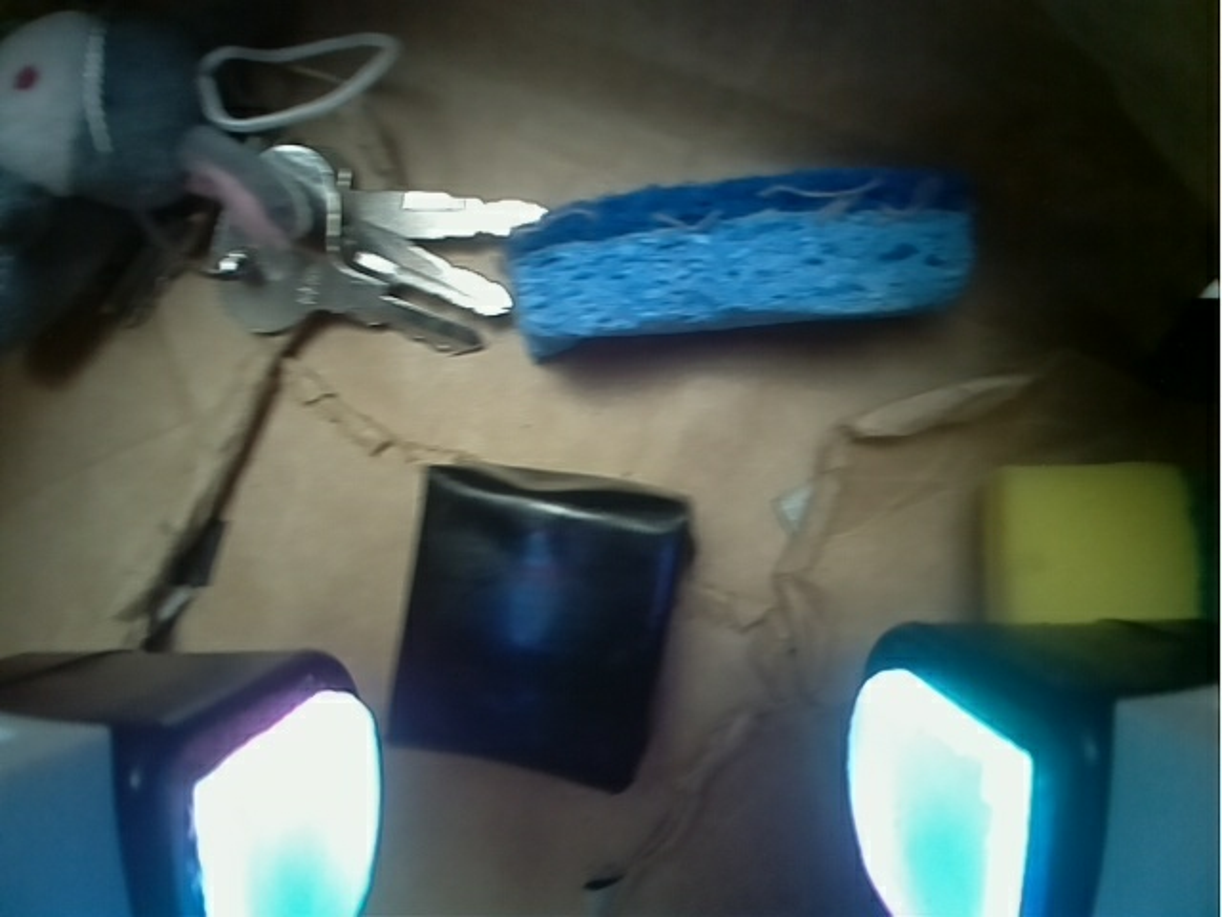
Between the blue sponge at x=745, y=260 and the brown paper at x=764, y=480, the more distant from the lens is the brown paper.
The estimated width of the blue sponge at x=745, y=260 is 2 centimeters.
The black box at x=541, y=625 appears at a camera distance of 9 centimeters.
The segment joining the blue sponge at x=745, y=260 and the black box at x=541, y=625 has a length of 6 centimeters.
